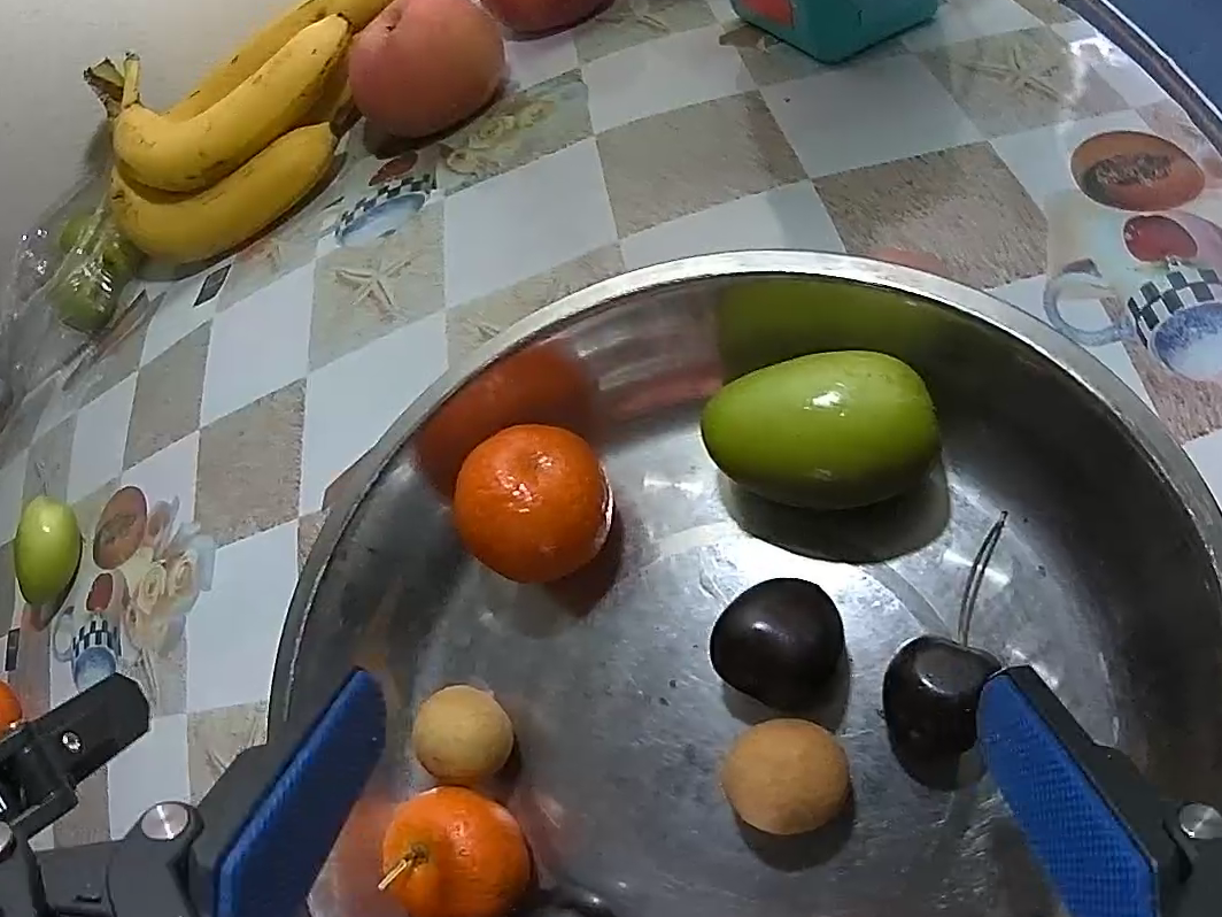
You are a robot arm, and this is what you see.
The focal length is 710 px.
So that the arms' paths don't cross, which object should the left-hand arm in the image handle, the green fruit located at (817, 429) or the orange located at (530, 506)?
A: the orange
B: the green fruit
A

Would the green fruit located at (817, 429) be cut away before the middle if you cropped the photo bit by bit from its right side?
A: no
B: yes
B

